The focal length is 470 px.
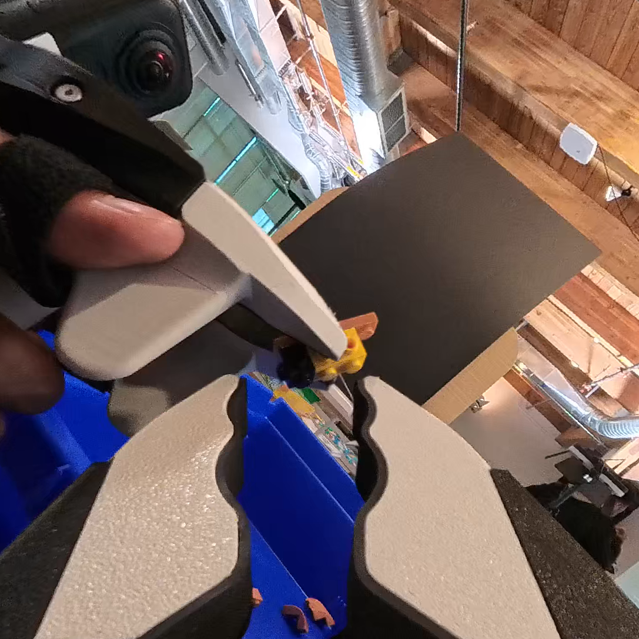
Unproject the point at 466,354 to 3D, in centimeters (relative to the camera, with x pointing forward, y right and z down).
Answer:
(58.6, 17.8, 4.8)

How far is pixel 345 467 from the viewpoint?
77.2 centimetres

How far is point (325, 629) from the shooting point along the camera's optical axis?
35.3 cm

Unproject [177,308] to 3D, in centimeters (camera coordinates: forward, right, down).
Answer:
(12.0, -3.6, -0.2)

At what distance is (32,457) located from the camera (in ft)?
0.58

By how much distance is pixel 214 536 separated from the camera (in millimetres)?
72

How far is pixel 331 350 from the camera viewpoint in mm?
130

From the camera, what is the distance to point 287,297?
0.13 metres

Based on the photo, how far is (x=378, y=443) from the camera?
3.85 inches

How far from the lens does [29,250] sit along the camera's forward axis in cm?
11.0

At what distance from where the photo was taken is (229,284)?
0.407ft
